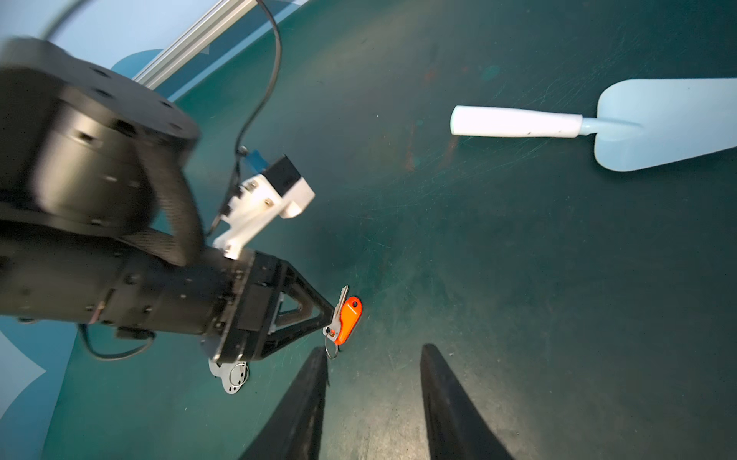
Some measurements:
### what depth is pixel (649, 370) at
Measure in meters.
0.165

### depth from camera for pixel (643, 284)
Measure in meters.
0.177

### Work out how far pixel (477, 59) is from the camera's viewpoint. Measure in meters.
0.285

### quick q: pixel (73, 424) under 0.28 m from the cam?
no

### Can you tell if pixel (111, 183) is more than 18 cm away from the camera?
no

